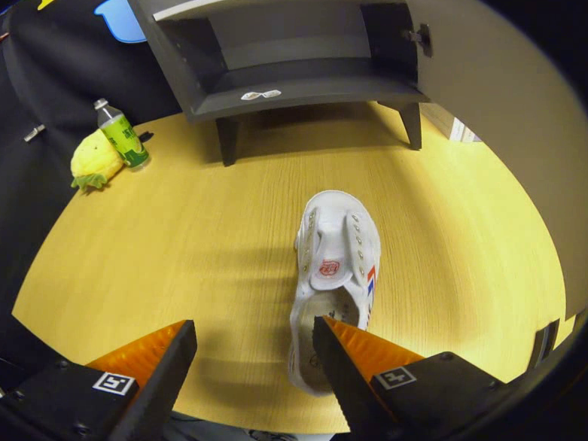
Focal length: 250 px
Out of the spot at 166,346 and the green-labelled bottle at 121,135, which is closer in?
spot at 166,346
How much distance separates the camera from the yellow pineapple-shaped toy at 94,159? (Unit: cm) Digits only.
40.6
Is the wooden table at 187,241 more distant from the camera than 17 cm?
yes
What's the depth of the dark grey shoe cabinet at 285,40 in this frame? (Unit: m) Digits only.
0.430
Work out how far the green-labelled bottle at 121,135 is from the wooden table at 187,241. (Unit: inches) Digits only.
12.4
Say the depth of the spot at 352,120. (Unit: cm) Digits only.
44.8
